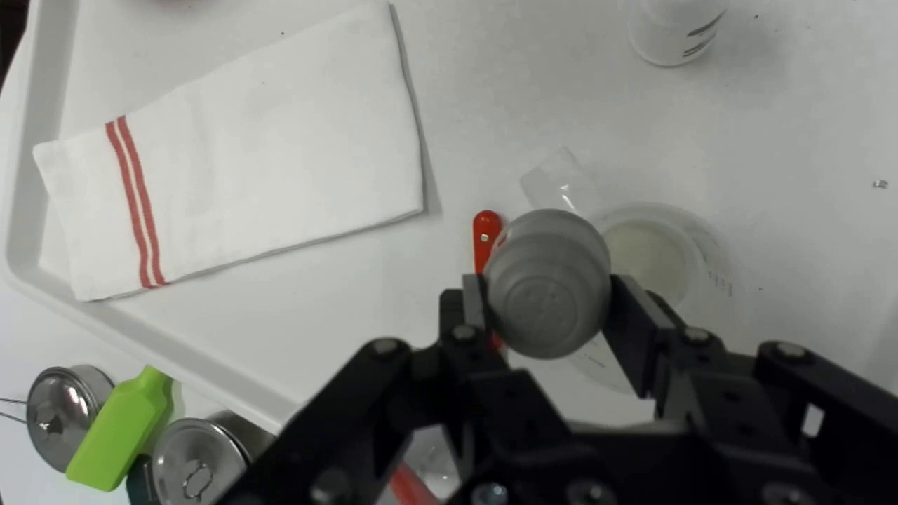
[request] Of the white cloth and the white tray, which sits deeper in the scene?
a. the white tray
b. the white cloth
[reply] b
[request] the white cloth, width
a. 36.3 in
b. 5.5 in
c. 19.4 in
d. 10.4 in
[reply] b
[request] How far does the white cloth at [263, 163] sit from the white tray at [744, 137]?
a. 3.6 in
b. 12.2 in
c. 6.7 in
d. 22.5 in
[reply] b
